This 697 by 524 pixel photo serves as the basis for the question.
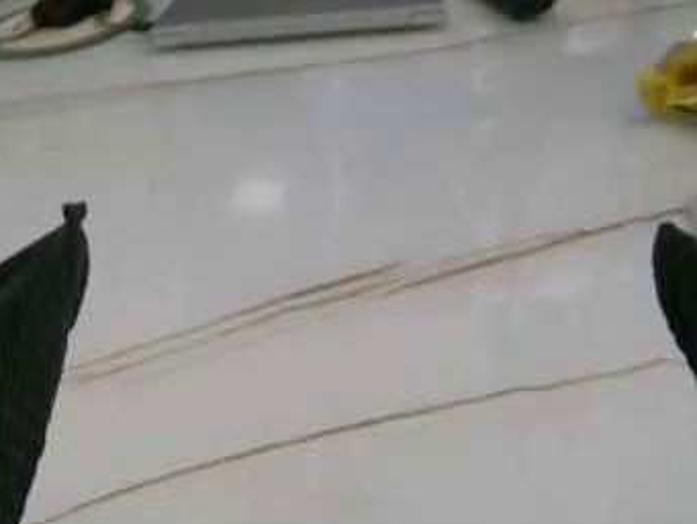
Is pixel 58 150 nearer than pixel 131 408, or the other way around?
pixel 131 408

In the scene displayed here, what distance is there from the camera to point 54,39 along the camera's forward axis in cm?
71.7

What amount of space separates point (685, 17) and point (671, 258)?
0.610 meters

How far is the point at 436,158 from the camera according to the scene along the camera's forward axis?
1.524 ft

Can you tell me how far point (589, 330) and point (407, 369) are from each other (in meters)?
0.090

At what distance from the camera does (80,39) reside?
0.704m

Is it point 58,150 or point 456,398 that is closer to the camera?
point 456,398

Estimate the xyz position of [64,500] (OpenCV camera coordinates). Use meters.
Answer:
(-0.118, 0.074, 0.267)

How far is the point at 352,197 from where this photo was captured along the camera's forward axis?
1.411 ft

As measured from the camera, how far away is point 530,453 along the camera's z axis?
0.276 metres

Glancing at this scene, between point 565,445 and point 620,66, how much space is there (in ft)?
1.188

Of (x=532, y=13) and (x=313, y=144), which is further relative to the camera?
(x=532, y=13)

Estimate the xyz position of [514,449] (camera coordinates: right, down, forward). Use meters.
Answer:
(0.067, 0.057, 0.279)

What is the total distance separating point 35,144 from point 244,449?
1.133 feet

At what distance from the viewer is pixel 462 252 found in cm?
38.0

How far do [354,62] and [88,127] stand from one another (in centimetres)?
24.0

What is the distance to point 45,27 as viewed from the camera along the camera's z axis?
0.753m

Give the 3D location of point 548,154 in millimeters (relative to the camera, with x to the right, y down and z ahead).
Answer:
(135, -55, 458)

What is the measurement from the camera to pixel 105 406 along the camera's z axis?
0.998 feet

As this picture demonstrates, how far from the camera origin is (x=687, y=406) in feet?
0.951

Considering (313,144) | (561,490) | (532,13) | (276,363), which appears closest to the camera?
(561,490)

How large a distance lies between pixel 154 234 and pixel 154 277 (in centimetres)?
4.2

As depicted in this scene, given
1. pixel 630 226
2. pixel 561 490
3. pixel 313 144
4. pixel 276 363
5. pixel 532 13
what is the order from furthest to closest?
1. pixel 532 13
2. pixel 313 144
3. pixel 630 226
4. pixel 276 363
5. pixel 561 490
